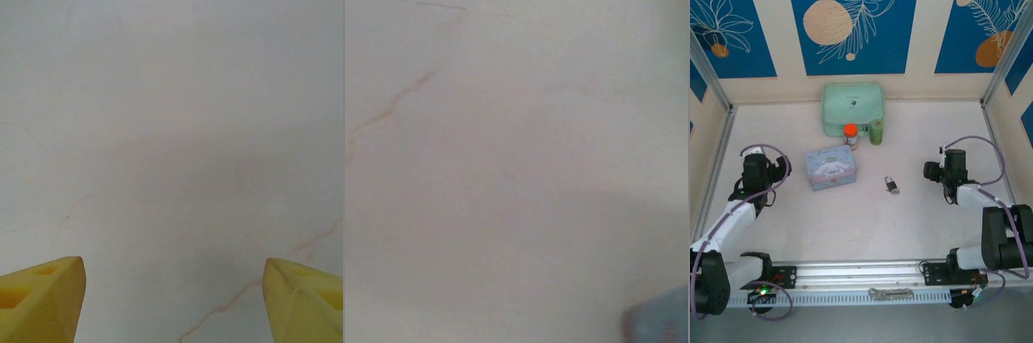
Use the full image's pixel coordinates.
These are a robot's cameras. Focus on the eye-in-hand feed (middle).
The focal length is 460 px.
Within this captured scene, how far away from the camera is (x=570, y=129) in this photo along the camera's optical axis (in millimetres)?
305

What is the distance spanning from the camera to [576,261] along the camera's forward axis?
0.259 metres

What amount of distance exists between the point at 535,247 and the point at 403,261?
0.073 metres

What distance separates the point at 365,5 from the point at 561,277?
0.214 metres

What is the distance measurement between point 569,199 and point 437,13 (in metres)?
0.157

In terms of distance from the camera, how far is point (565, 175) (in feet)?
0.937

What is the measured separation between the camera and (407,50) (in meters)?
0.292

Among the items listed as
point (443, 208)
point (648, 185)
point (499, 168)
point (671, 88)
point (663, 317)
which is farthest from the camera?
point (671, 88)

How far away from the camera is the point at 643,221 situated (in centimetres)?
28.8

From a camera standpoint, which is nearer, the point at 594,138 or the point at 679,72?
the point at 594,138

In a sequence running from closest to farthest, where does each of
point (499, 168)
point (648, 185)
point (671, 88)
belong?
point (499, 168) → point (648, 185) → point (671, 88)

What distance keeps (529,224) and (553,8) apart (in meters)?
0.184

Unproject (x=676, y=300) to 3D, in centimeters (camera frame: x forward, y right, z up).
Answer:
(21.2, 7.0, -5.7)

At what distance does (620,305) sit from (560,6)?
22.7 cm

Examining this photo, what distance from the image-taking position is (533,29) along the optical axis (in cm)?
34.1

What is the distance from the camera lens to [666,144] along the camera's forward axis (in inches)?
12.88

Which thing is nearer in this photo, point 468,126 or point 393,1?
point 468,126

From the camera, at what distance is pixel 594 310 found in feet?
0.814

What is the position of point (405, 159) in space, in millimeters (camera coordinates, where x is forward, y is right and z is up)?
(253, -62, 7)

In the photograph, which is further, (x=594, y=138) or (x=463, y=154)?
(x=594, y=138)

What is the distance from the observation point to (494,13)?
13.22 inches

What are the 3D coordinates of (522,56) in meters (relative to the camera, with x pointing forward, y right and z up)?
(0.323, 0.003, 0.079)

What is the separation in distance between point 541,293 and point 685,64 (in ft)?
0.751
